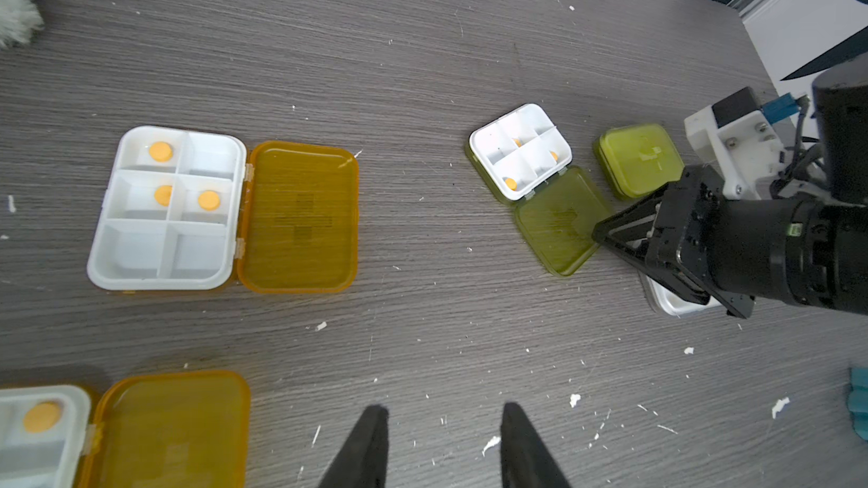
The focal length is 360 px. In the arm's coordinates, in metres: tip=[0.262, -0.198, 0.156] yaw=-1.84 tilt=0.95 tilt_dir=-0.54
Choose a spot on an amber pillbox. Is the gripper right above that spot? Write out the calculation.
Amber pillbox: at (167, 205)
Spot straight below the gripper: (353, 412)
Error right in the picture ≈ -0.121 m
Error up in the picture ≈ 0.106 m
Picture right, in the arm's axes = (cos(yaw), sin(yaw)) = (cos(-1.84), sin(-1.84)) = (-0.266, -0.964)
Picture up, in the arm's axes = (-sin(yaw), cos(yaw)) = (0.964, -0.266)
Move = error right × picture right + error up × picture up = -0.121 × (-0.266, -0.964) + 0.106 × (0.964, -0.266) = (0.134, 0.088) m
New position = tip + move = (0.262, -0.198) + (0.134, 0.088) = (0.396, -0.110) m
Length of the move = √(0.134² + 0.088²) = 0.160 m
Lined up (within 0.02 m)? 0.160 ≥ 0.02, so no
